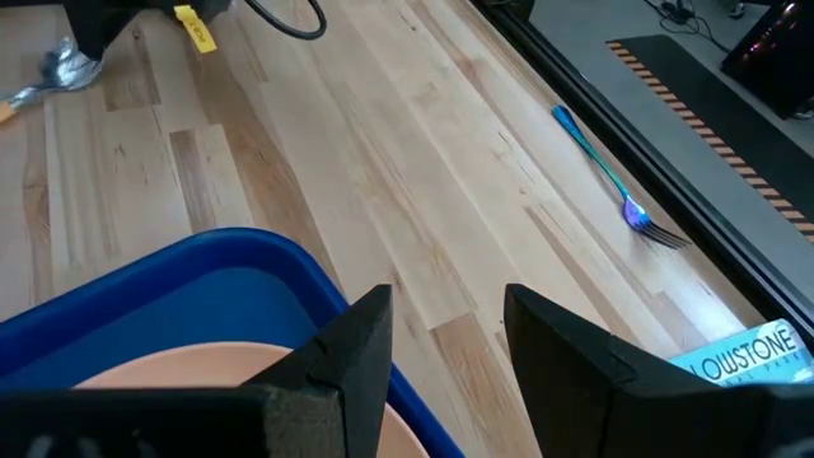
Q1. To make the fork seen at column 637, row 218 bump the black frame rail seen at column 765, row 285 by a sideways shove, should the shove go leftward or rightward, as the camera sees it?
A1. Rightward

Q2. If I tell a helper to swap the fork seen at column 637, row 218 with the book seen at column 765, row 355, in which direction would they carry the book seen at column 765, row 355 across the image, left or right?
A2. Left

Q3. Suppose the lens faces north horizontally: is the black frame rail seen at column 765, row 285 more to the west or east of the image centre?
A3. East

